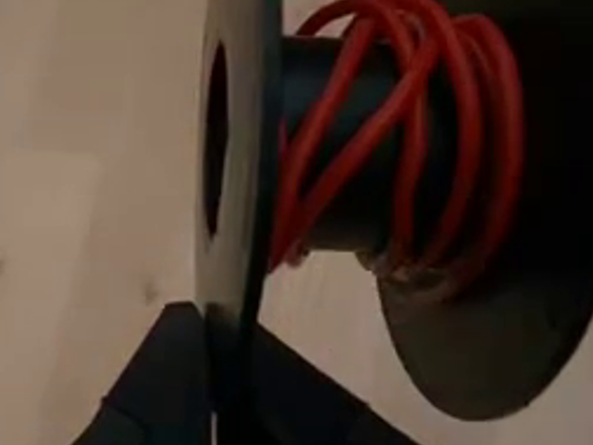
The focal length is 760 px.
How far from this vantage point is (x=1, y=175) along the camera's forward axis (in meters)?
0.338

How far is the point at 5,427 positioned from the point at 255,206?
10.61 inches

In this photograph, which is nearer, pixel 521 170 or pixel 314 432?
pixel 314 432

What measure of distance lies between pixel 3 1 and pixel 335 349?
9.28 inches

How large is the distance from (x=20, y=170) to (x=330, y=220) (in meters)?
0.268

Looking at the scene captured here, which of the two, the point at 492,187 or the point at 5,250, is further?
the point at 5,250

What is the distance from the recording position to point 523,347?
98mm

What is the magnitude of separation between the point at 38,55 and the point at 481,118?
29.9 cm

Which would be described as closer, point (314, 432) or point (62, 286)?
point (314, 432)

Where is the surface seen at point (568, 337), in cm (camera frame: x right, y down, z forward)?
(2.9, 1.3, 9.1)

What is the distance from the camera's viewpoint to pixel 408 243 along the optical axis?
107mm

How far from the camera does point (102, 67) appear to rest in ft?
1.147

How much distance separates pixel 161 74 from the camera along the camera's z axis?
1.138 feet

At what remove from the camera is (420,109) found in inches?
4.03

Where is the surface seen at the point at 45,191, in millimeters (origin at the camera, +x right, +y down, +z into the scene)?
(-114, -14, 334)

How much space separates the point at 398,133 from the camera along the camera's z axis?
10.3 centimetres

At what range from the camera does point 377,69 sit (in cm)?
10.5
